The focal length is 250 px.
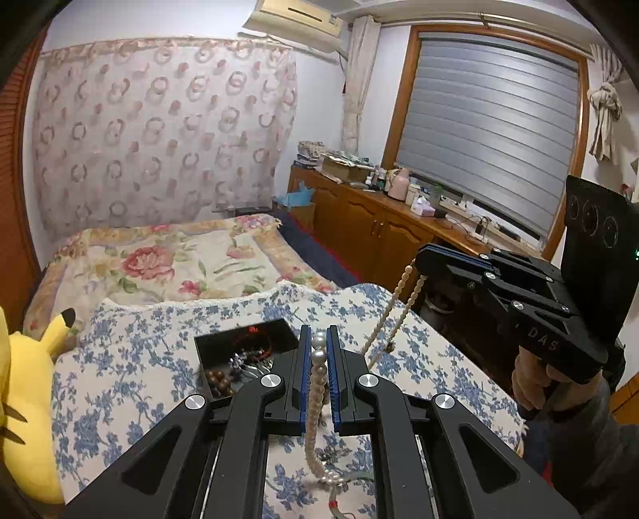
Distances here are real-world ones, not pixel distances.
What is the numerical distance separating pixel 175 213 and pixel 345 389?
2148mm

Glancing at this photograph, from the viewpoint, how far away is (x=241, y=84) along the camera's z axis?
1479 millimetres

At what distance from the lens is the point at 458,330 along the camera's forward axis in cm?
86.2

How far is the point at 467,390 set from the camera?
33.7 cm

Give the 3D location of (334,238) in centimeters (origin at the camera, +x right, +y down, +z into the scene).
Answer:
(11.6, -26.4, 193.4)

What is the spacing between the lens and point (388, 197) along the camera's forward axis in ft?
5.619

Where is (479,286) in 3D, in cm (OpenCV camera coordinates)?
(9.4, 0.8, 12.1)

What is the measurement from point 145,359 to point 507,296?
1.340 feet

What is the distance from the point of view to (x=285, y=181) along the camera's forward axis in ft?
7.419

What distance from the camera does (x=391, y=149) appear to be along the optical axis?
1.837 metres

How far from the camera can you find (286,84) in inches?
66.02

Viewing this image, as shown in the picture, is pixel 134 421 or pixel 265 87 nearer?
pixel 134 421

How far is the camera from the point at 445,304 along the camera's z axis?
4.961ft

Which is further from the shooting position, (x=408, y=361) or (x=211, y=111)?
(x=211, y=111)

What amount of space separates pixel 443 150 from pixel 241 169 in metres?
1.663

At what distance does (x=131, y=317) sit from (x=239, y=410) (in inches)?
28.16

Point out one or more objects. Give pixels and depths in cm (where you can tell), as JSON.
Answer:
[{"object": "bed", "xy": [172, 264], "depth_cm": 92.5}, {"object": "plush toy", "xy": [28, 399]}, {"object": "table", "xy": [132, 375], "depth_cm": 24.3}, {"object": "cabinets", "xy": [383, 232], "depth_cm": 155.8}, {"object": "thinner necklace", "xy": [393, 304]}, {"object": "jewelry box", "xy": [240, 347], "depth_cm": 31.6}]

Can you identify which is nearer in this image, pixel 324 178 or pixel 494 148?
pixel 494 148
